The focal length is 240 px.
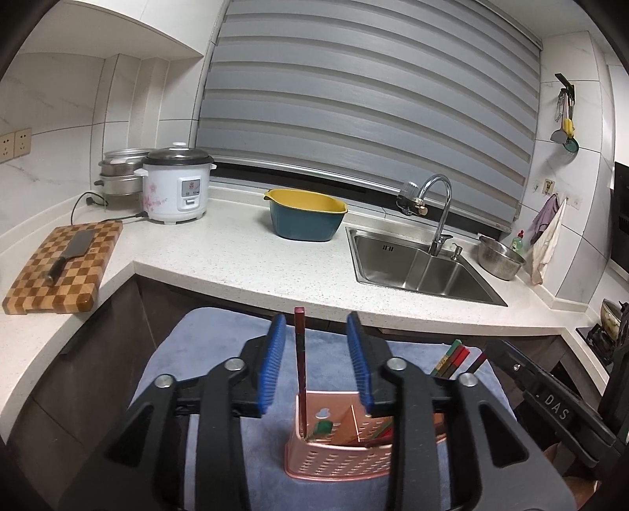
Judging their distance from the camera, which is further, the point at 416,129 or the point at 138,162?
the point at 416,129

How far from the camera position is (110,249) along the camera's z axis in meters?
0.450

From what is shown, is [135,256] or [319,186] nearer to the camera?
[135,256]

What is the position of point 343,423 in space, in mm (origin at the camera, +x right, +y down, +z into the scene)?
(32, 189, 223)

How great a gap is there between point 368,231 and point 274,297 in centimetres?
61.3

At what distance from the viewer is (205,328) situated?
427mm

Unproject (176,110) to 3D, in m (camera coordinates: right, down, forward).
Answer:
(-0.620, -0.648, 0.811)

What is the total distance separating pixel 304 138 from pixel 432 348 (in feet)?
2.860

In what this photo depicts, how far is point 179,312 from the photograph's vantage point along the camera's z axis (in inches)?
21.04

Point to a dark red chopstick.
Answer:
(300, 366)

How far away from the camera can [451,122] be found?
832mm

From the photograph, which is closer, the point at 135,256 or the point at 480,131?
the point at 135,256

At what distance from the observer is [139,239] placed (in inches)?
21.80

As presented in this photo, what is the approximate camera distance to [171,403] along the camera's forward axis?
5.8cm

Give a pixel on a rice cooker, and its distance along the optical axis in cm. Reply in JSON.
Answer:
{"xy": [177, 185], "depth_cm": 61.4}

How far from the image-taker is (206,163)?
67.2cm

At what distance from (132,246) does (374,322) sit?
0.644m

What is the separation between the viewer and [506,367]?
120mm

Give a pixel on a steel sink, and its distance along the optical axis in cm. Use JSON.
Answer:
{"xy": [417, 267], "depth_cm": 98.2}

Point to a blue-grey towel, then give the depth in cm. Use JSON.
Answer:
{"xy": [196, 344], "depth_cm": 38.6}

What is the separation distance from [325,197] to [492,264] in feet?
2.573

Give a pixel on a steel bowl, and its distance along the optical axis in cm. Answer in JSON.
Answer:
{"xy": [501, 258], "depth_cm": 79.7}

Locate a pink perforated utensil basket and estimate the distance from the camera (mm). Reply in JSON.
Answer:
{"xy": [338, 452], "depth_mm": 160}
